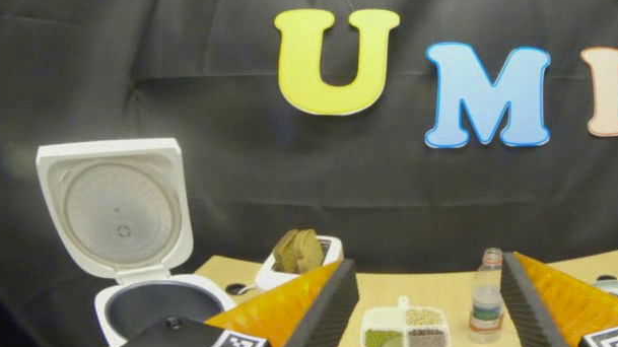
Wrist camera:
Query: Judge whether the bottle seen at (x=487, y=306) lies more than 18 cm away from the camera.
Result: yes
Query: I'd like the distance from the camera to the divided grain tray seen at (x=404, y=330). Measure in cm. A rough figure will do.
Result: 57 cm from the camera.
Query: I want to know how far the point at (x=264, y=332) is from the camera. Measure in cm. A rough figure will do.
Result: 10 cm or so.
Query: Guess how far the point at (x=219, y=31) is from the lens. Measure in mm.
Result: The depth is 913 mm.
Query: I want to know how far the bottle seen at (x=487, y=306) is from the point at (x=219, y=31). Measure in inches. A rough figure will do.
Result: 42 in or so.
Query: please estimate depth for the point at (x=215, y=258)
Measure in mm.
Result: Its depth is about 1015 mm.
